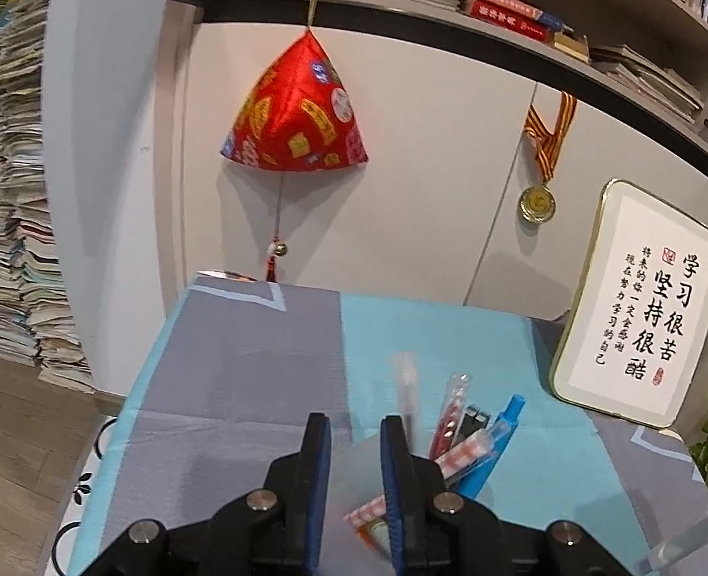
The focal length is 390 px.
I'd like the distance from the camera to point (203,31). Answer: Maybe 44.5 centimetres.
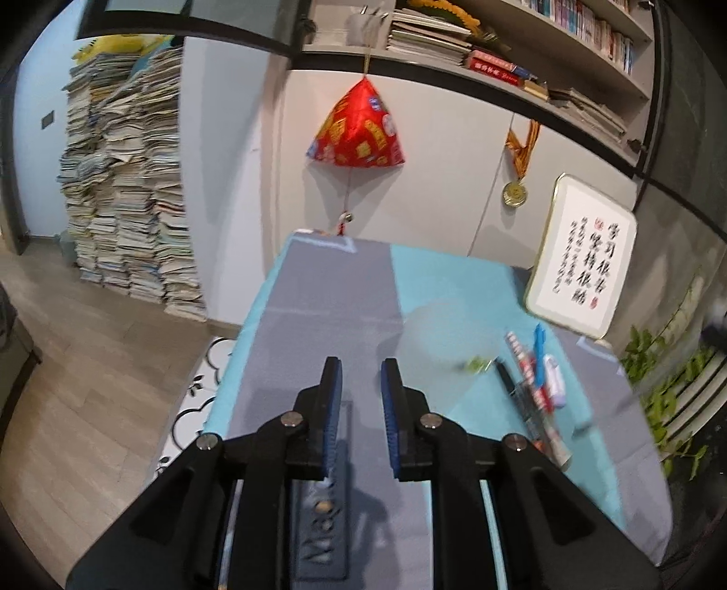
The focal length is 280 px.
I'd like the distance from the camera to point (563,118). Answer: Maybe 46.0 centimetres.
